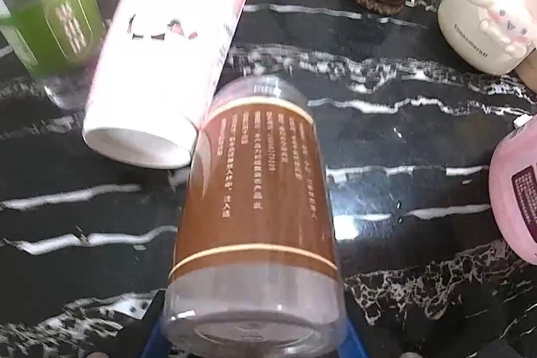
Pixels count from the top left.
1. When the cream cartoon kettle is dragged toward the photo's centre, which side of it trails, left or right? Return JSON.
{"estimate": "right"}
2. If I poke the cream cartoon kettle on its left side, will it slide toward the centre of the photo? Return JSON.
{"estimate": "no"}
